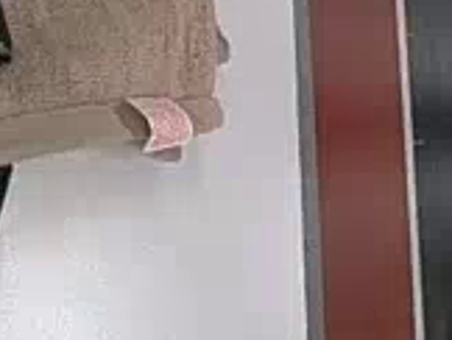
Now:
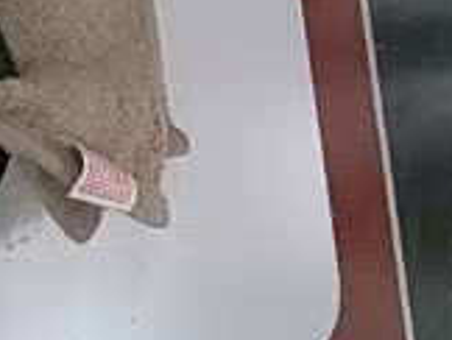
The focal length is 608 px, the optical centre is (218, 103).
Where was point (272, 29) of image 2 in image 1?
[261, 263]
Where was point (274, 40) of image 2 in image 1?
[264, 275]
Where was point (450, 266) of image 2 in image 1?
out of view
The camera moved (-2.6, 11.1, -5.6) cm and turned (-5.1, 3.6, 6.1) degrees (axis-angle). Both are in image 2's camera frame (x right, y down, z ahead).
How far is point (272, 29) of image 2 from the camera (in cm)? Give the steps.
In image 1: (261, 263)
Lens distortion: small
With the camera's turn undone = (261, 263) rotated by (5.1, -3.6, -6.1) degrees = (236, 203)
Shift in y = 203 - 29 = 174 px
Pixels from centre = 203 - 103 = 100 px
Depth = (focal length × move down - pixels from centre × move ahead) / shift = (608 × 11.1 - 100 × (-5.6)) / 174 = (6748.8 - (-560)) / 174 = 7308.8 / 174 = 42.0 cm
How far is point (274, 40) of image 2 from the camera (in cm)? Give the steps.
In image 1: (264, 275)
Lens distortion: small
With the camera's turn undone = (264, 275) rotated by (5.1, -3.6, -6.1) degrees = (240, 214)
Shift in y = 214 - 40 = 174 px
Pixels from centre = 214 - 103 = 111 px
Depth = (focal length × move down - pixels from centre × move ahead) / shift = (608 × 11.1 - 111 × (-5.6)) / 174 = (6748.8 - (-621.6)) / 174 = 7370.4 / 174 = 42.4 cm
